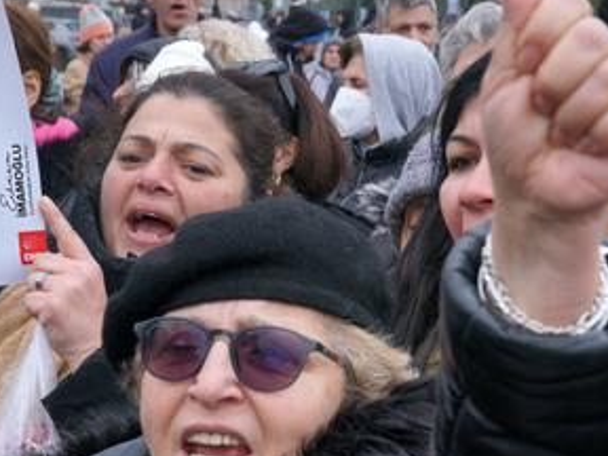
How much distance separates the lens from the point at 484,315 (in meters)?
1.41

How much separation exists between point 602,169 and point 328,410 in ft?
3.46

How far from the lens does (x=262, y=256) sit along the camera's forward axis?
2.34 metres

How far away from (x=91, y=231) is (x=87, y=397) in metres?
0.93

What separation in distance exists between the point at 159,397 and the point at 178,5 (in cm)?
598

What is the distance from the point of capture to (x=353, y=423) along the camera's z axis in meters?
2.27

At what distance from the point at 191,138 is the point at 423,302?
885 millimetres

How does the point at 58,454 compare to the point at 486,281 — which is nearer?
the point at 486,281

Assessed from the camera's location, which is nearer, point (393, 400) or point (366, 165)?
point (393, 400)

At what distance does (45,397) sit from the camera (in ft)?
8.86

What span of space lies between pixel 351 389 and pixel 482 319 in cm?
93

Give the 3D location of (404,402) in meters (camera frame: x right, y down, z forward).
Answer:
(0.16, 0.28, 2.31)

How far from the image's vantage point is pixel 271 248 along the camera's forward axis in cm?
233

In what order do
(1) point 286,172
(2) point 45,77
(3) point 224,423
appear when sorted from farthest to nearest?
1. (2) point 45,77
2. (1) point 286,172
3. (3) point 224,423

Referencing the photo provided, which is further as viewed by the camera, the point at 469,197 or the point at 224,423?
the point at 469,197

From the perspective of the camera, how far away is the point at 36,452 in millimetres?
2473

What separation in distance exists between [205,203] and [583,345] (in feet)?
6.93

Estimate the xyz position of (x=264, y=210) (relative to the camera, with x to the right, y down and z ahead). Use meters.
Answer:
(-0.07, -0.03, 2.37)

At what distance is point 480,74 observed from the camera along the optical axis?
9.07 ft

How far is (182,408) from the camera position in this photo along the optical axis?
228cm

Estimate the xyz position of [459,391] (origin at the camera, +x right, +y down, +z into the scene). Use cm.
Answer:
(16, 17, 150)

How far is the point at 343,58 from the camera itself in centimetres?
834

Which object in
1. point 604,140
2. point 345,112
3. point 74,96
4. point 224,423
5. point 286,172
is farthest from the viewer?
point 74,96
